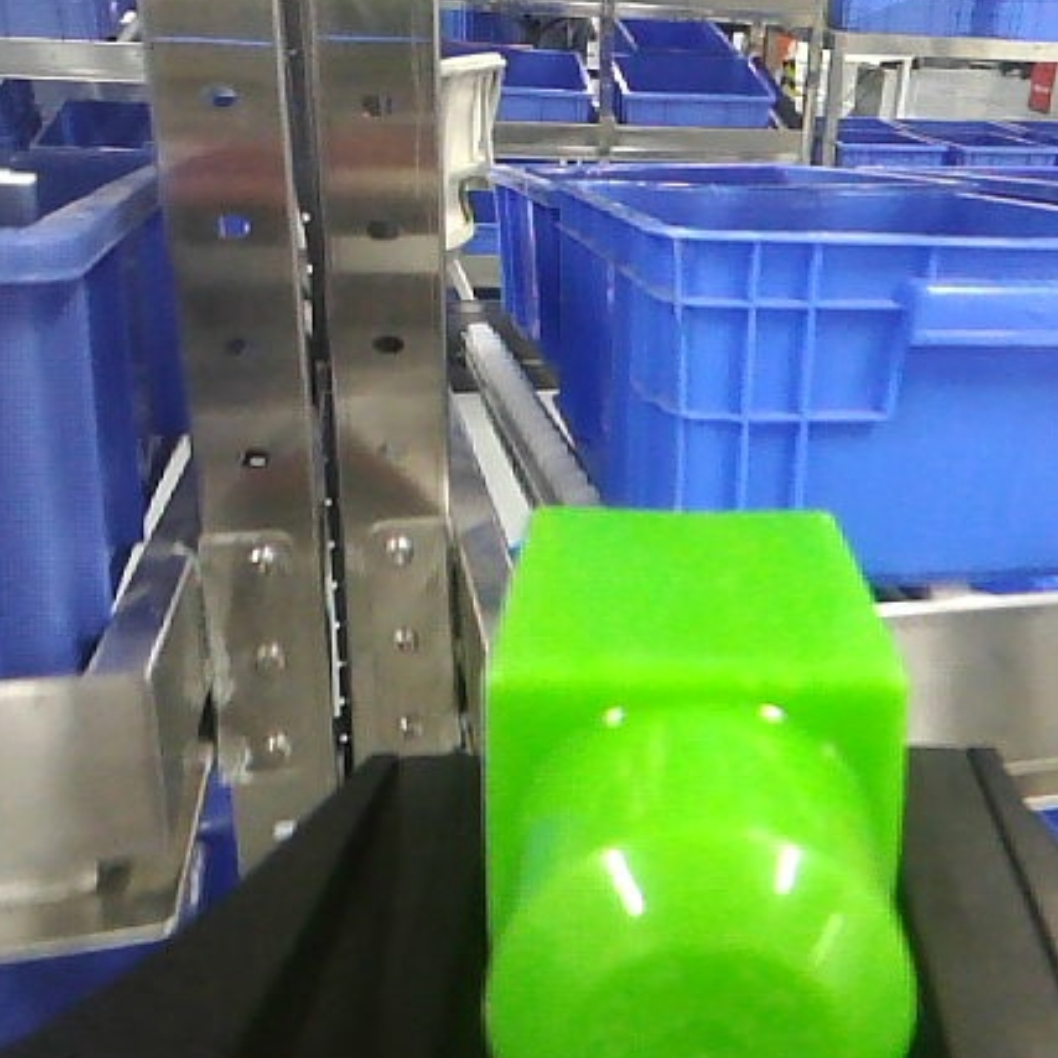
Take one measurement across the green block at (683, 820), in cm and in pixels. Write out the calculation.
True size ~ 3.0 cm
Opposite edges: (484, 820), (903, 820)
Size in pixels = 903 - 484 = 419 px
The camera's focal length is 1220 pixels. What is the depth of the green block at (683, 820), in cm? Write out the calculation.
Depth = focal length * true size / size in pixels = 1220 * 3.0 / 419 = 8.7 cm
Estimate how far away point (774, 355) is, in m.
0.52
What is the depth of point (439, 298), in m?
0.53
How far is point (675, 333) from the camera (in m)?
0.52
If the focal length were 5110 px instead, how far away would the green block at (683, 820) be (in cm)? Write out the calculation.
Depth = focal length * true size / size in pixels = 5110 * 3.0 / 419 = 36.6 cm
